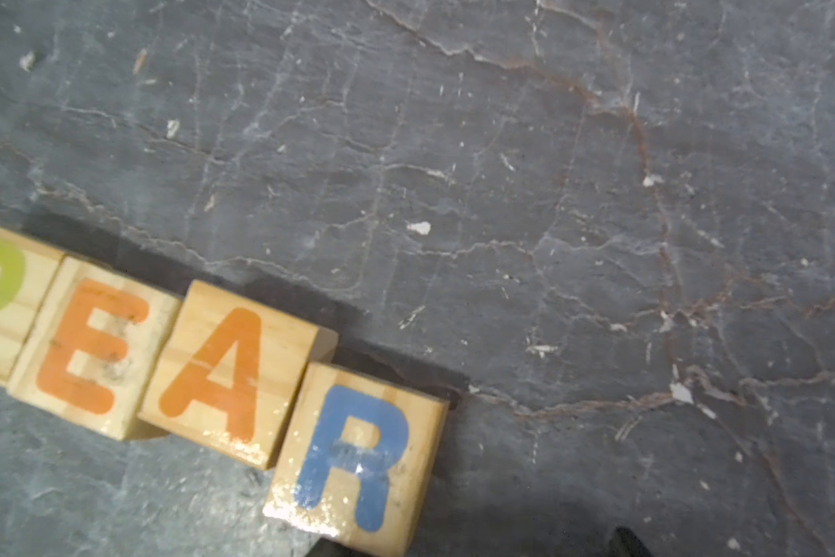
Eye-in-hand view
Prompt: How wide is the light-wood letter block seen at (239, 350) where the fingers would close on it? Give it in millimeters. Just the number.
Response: 30

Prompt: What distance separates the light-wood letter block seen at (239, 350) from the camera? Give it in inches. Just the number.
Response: 3.7

